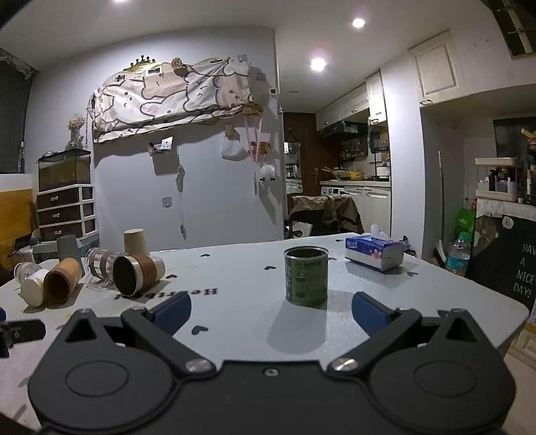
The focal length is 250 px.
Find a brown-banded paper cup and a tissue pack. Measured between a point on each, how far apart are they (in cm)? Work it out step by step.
Brown-banded paper cup: at (134, 272), depth ≈ 42.2 cm
Tissue pack: at (378, 254), depth ≈ 50.1 cm
Gap across the image ≈ 49.2 cm
Depth gap = 50.1 - 42.2 = 7.9 cm
Total distance = √(gap across the image² + depth gap²) = √(49.2² + 7.9²) = 49.8 cm
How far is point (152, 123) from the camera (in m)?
1.183
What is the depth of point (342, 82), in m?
2.222
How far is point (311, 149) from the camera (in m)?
3.588
